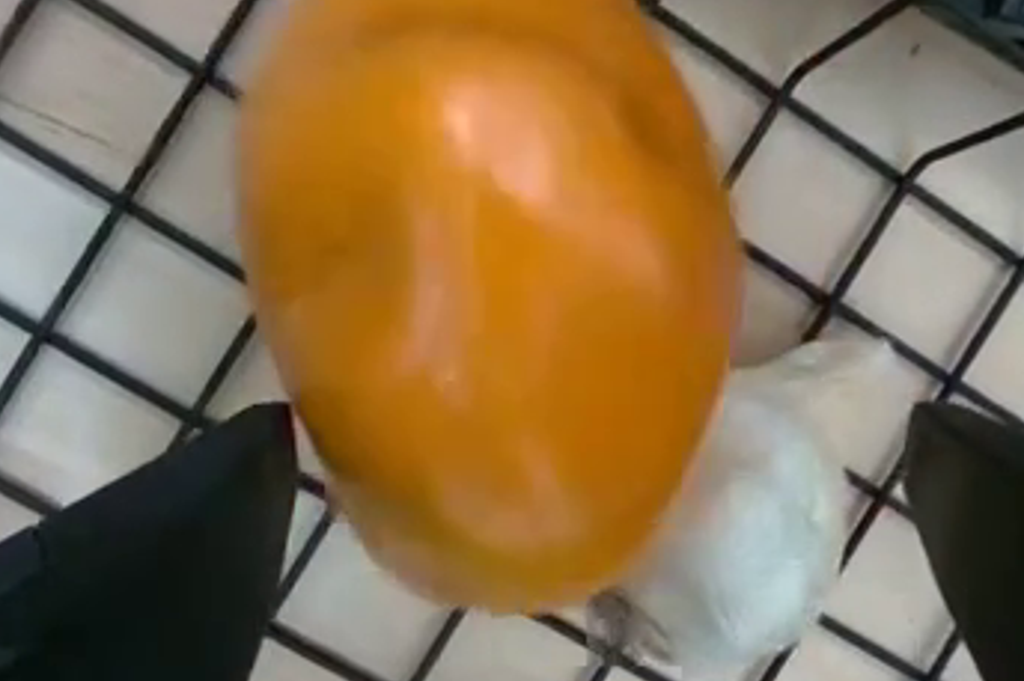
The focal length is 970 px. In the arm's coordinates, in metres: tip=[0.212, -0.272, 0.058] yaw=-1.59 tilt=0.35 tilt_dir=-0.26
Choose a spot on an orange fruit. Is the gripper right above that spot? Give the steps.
Orange fruit: at (486, 254)
Where the gripper would land: (627, 454)
Gap right in the image ≈ -0.016 m
Gap up in the image ≈ 0.022 m
Image right, in the arm's axes = (cos(yaw), sin(yaw)) = (cos(-1.59), sin(-1.59)) = (-0.019, -1.000)
Image up, in the arm's axes = (-sin(yaw), cos(yaw)) = (1.000, -0.019)
Move = gap right × image right + gap up × image up = -0.016 × (-0.019, -1.000) + 0.022 × (1.000, -0.019) = (0.022, 0.016) m
Goal = tip + move = (0.212, -0.272) + (0.022, 0.016) = (0.234, -0.256) m
Distance to move = √(0.022² + 0.016²) = 0.027 m
Lined up (within 0.02 m)? 0.027 ≥ 0.02, so no
